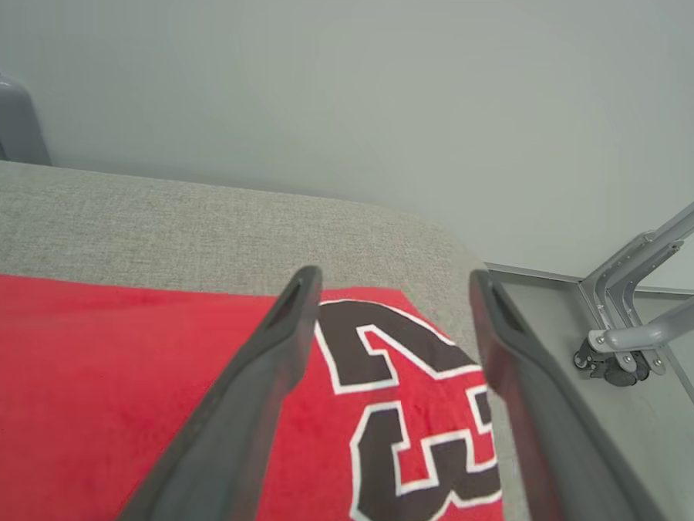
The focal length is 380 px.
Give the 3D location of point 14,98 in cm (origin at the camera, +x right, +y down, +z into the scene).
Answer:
(-33.9, -16.6, 41.4)

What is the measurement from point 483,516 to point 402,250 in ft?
0.498

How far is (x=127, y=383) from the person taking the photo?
0.391 feet

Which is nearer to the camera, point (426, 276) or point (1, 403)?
point (1, 403)

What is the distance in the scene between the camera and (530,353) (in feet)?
0.237

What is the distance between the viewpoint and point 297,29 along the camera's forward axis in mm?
380

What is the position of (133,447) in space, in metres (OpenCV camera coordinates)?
(-0.057, 0.050, 0.108)

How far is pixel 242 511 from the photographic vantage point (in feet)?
0.209

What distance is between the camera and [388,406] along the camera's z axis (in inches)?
5.33

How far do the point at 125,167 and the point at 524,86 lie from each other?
0.508 meters

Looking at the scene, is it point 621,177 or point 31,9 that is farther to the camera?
point 621,177

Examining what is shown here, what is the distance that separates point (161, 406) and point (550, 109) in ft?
1.740

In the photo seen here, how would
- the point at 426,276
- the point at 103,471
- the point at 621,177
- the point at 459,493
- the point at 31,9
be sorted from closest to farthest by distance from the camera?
the point at 103,471
the point at 459,493
the point at 426,276
the point at 31,9
the point at 621,177

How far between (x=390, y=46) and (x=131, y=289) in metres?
0.356

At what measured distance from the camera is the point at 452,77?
0.425 metres

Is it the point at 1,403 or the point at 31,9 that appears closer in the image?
the point at 1,403

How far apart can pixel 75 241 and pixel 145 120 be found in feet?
1.074

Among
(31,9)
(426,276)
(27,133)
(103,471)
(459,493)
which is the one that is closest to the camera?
(103,471)

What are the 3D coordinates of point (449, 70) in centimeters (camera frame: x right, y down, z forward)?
(11.7, -21.9, 41.7)

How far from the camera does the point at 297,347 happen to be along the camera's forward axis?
88mm

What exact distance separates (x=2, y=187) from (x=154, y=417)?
0.158 metres

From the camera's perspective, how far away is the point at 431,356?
148mm

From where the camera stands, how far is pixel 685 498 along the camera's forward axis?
567 mm
